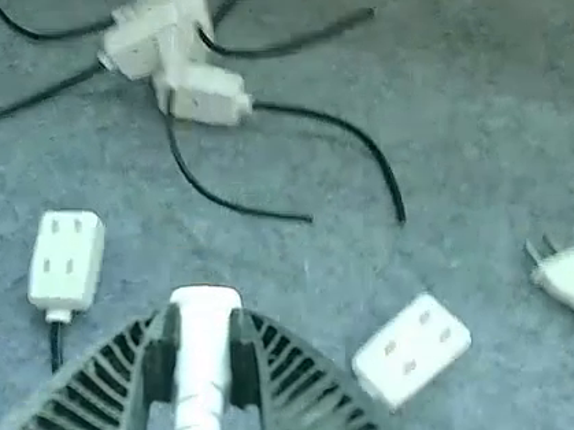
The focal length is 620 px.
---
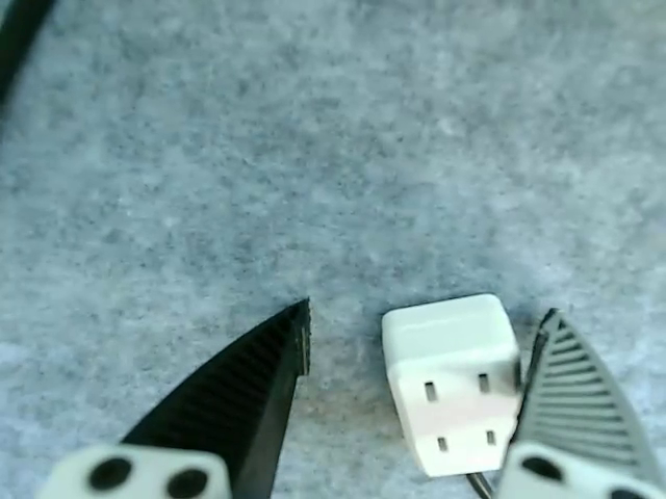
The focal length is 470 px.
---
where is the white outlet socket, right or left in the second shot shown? Right
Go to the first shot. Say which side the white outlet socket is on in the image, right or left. Left
